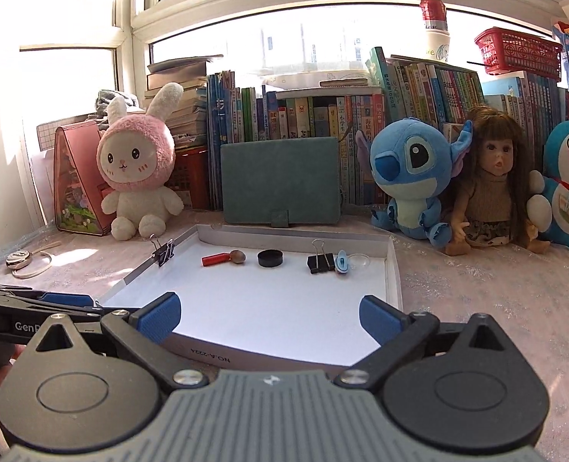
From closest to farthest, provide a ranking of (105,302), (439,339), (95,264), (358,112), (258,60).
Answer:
1. (439,339)
2. (105,302)
3. (95,264)
4. (358,112)
5. (258,60)

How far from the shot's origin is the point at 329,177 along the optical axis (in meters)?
0.479

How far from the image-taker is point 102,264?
401mm

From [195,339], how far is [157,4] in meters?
0.972

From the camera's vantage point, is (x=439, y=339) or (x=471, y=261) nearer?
(x=439, y=339)

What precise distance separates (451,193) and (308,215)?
25.4 cm

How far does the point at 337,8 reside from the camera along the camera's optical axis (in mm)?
590

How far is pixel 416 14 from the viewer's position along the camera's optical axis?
20.41 inches

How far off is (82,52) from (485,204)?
3.526 feet

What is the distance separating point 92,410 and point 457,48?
0.782 metres

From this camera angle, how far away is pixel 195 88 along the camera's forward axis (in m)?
0.541

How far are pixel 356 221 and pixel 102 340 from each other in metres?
0.470

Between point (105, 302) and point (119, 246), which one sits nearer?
point (105, 302)

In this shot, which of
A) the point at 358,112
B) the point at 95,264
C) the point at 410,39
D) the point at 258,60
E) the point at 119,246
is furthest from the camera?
the point at 258,60

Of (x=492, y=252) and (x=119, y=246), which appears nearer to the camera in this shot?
(x=492, y=252)

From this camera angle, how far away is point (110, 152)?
440 millimetres

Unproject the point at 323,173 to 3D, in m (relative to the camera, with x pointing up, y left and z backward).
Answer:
(0.098, -0.067, -0.480)

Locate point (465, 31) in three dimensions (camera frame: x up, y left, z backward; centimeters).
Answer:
(48.8, -45.6, -46.5)

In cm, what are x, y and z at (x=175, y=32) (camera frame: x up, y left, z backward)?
(62.6, 33.5, -69.1)

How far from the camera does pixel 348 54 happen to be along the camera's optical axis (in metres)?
0.635

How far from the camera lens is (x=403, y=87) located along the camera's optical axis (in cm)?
48.6

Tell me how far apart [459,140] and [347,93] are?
0.228m

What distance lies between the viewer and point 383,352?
0.068 meters
